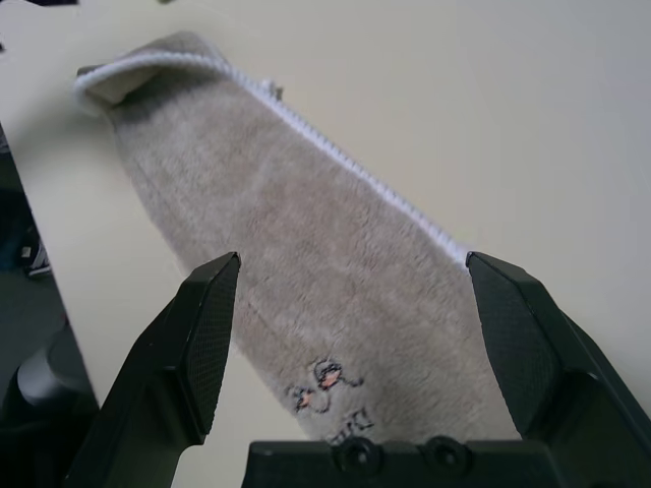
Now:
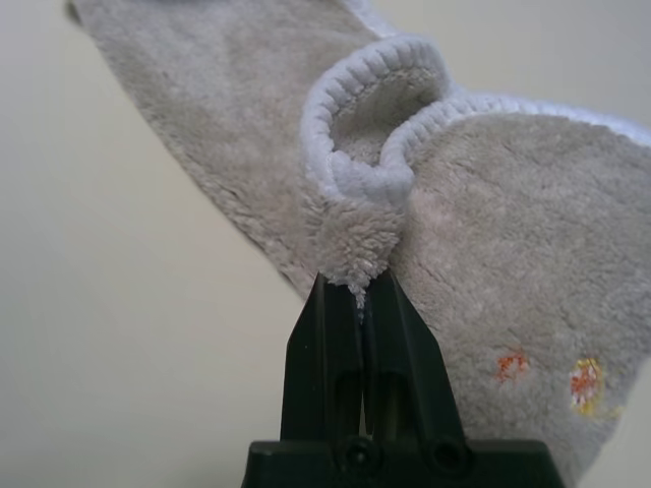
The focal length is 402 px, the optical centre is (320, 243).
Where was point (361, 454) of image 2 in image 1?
on the gripper
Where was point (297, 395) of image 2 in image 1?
on the gripper
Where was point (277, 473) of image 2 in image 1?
on the gripper
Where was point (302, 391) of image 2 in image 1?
on the gripper
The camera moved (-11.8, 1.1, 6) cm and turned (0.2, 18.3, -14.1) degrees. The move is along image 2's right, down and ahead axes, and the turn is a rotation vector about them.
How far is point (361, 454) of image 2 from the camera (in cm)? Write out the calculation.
In image 1: it moves with the camera, so can't triangulate
Depth ~ 6.2 cm
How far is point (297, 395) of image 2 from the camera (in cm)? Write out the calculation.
In image 1: it moves with the camera, so can't triangulate
Depth ~ 7.8 cm
